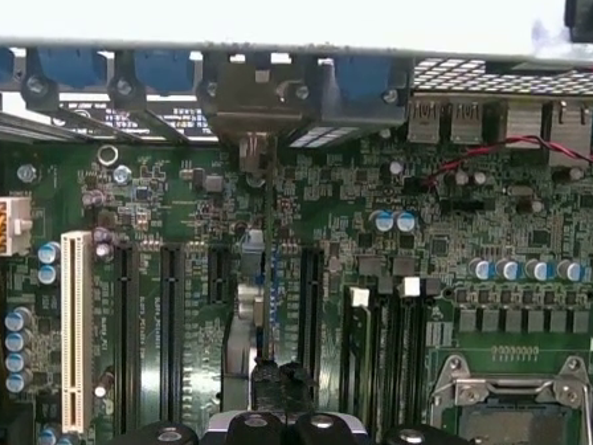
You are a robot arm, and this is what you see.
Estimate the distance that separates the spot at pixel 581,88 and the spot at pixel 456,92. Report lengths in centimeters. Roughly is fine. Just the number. 4
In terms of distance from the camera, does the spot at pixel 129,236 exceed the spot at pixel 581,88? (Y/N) Y
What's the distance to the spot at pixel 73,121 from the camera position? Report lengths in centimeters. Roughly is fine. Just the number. 14
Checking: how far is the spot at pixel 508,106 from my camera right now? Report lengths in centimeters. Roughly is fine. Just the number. 21
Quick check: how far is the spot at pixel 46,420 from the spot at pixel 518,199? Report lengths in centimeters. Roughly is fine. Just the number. 23
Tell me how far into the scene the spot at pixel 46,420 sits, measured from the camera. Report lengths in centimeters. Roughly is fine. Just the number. 22
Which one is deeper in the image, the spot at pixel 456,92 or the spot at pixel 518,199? spot at pixel 518,199
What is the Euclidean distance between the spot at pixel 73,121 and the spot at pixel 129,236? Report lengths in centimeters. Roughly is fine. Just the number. 9
